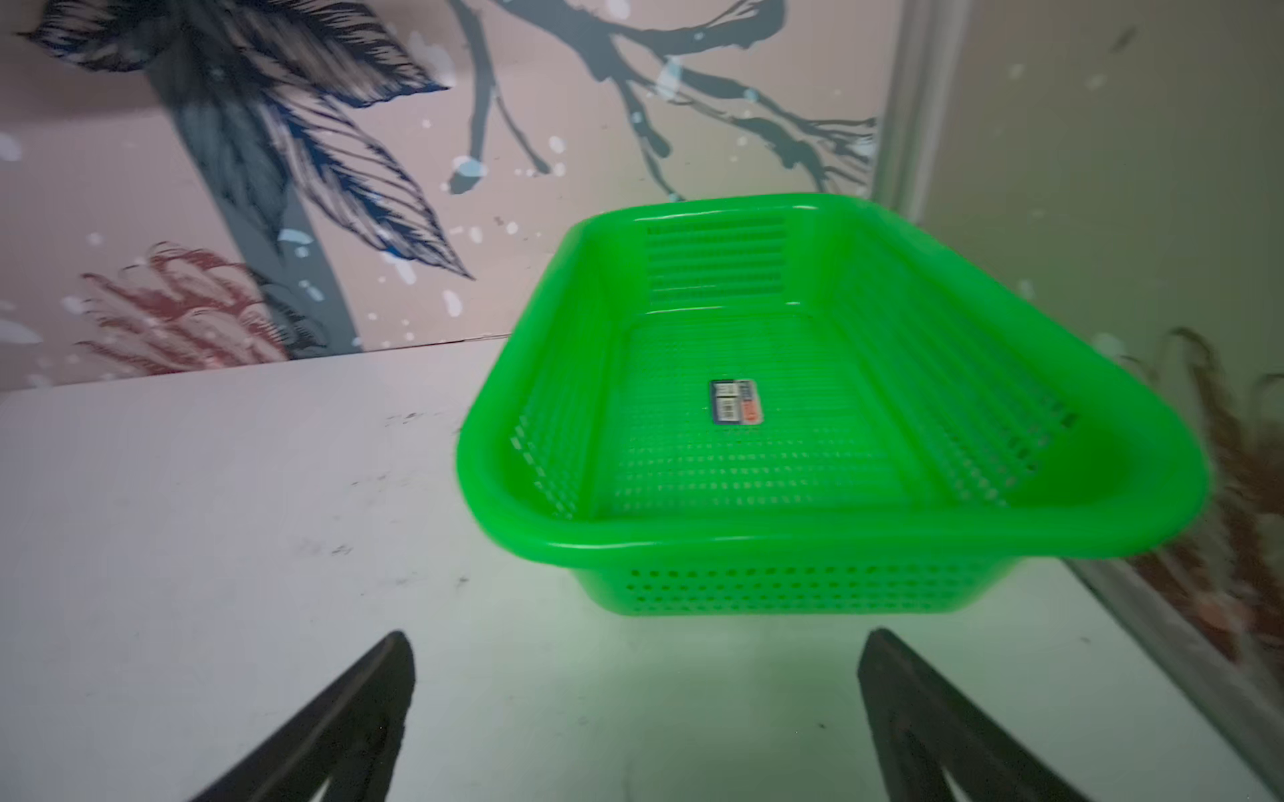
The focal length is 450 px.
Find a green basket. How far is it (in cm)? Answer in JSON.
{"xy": [933, 441], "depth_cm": 26.1}
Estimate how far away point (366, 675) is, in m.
0.078
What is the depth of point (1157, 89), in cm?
22.4
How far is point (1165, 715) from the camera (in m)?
0.170
